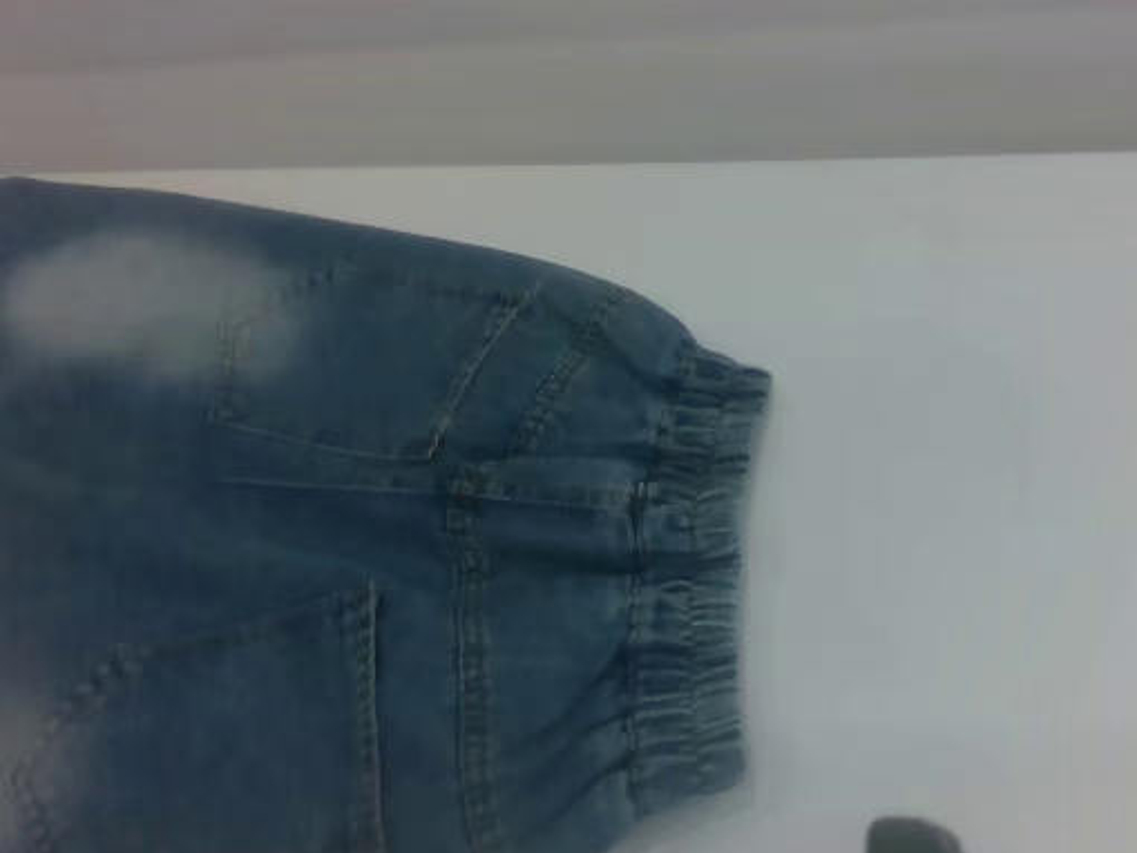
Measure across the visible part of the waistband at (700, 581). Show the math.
Physical span ~ 4.0 cm
Edges: (636, 577), (739, 584)
Span in pixels = sqrt((739 - 636)**2 + (584 - 577)**2) = 103 px
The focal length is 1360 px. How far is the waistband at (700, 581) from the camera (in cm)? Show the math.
Distance from the camera = focal length * physical span / span in pixels = 1360 * 4.0 / 103 = 52.8 cm
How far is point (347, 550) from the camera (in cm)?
55.4
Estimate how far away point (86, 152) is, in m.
0.793
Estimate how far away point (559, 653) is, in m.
0.509
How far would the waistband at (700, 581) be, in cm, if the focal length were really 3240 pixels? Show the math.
Distance from the camera = focal length * physical span / span in pixels = 3240 * 4.0 / 103 = 125.8 cm
